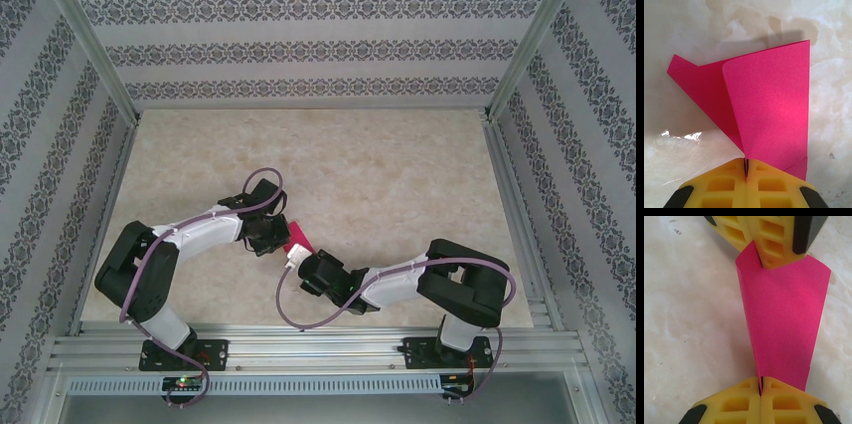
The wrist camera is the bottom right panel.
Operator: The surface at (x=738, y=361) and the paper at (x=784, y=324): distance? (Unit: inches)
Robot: 1.6 in
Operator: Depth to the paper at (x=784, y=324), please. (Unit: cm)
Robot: 11.9 cm
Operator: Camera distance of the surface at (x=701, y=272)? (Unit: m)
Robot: 0.123 m
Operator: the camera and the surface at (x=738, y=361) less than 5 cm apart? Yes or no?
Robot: No
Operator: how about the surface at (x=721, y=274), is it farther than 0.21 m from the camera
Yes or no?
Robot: No
